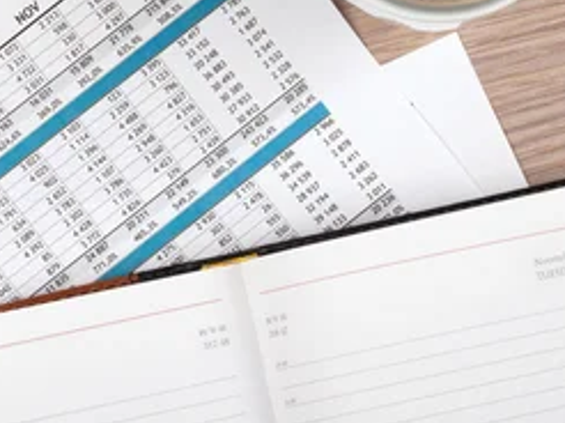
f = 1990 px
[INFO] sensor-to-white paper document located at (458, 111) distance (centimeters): 62.1
